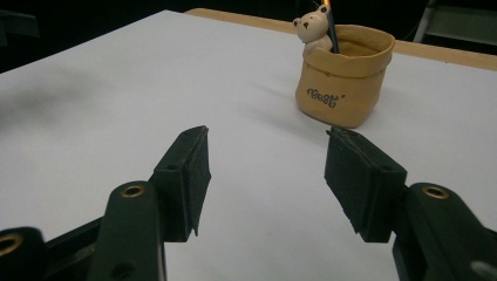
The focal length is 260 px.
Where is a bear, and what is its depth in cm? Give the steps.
Location: (313, 25)
Opposite edges: (298, 34), (329, 26)
Apparent size = sqrt((329 - 298)**2 + (34 - 26)**2) = 32 px
Actual size ~ 2.7 cm
Depth = focal length * actual size / apparent size = 260 * 2.7 / 32 = 21.9 cm
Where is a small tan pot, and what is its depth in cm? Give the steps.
Location: (336, 95)
Opposite edges: (326, 122), (358, 25)
Apparent size = sqrt((358 - 326)**2 + (122 - 25)**2) = 102 px
Actual size ~ 10.1 cm
Depth = focal length * actual size / apparent size = 260 * 10.1 / 102 = 25.7 cm
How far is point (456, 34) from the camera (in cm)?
137.5
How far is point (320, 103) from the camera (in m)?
0.250
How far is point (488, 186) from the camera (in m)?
0.195
